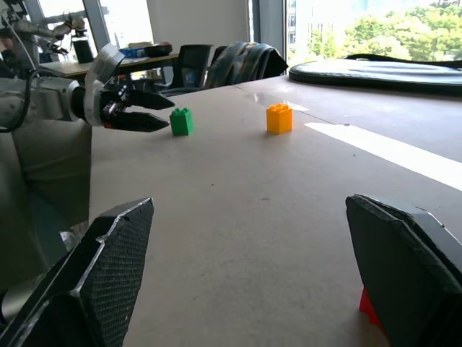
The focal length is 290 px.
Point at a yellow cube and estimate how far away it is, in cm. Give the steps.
Location: (279, 115)
Endpoints: (279, 103), (279, 133)
Span in pixels = 133 − 103 = 30 px
Real span ≈ 4.7 cm
Distance from the camera = focal length × real span ÷ span in pixels = 290 × 4.7 ÷ 30 = 45.4 cm
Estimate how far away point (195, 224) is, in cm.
27.8
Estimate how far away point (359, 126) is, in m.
0.46
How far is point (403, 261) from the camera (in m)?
0.07
